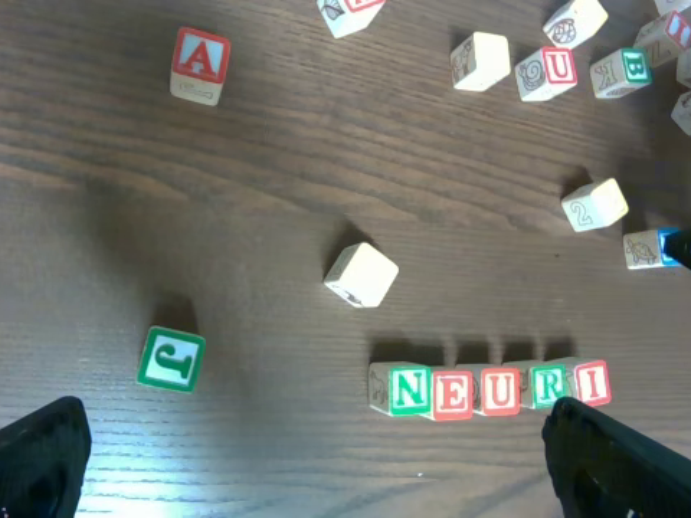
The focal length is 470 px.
The distance from the camera to point column 184, row 153 comes out to 11.2 inches.
Relative to the camera, point column 452, row 197 sits at a depth of 14.0 inches.
Point column 423, row 146 lies at roughly 13.9 inches from the camera.
